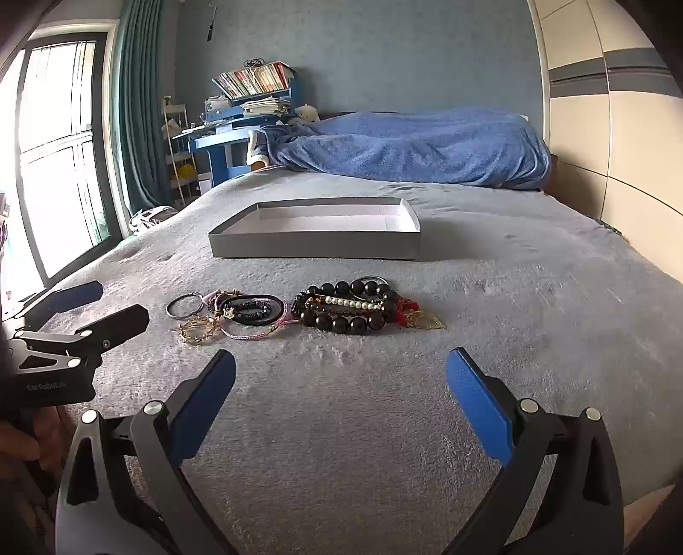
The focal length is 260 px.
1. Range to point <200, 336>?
Around 8.2 inches
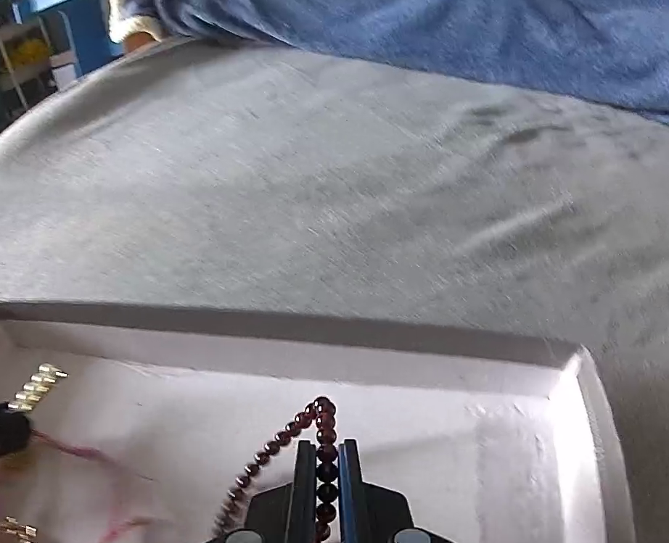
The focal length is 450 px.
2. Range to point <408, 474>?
Around 5.8 inches
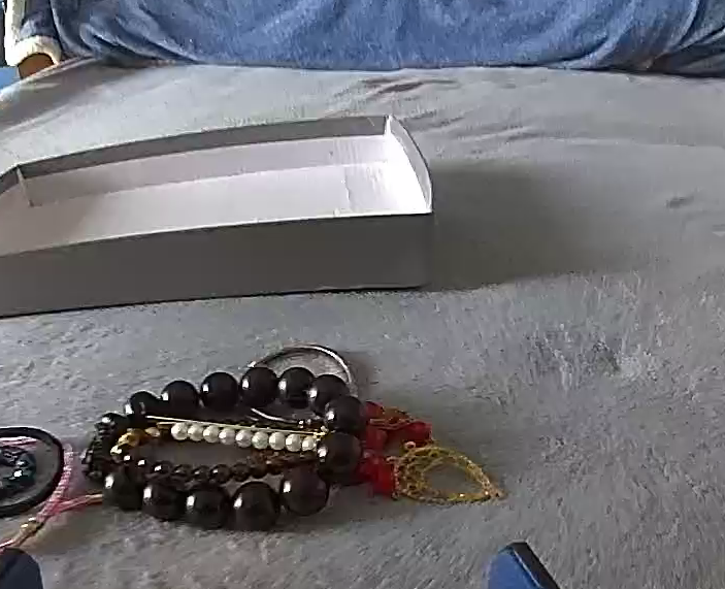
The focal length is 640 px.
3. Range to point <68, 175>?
Around 17.4 inches
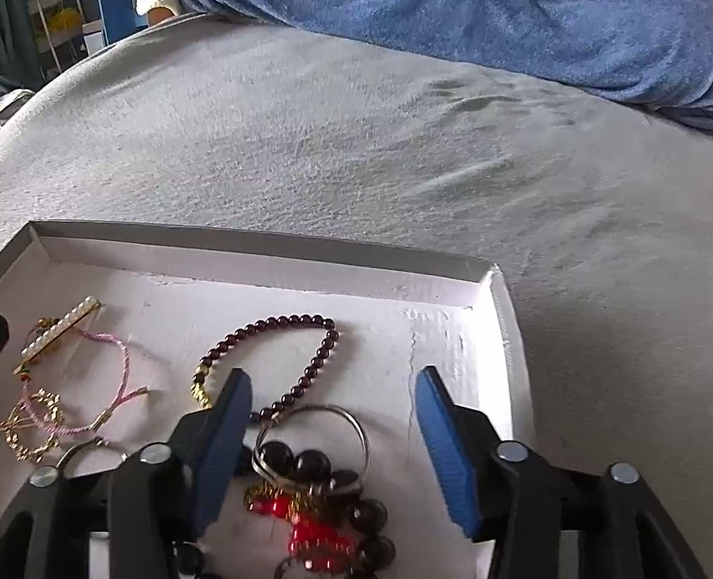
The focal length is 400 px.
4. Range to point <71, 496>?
Around 2.3 inches
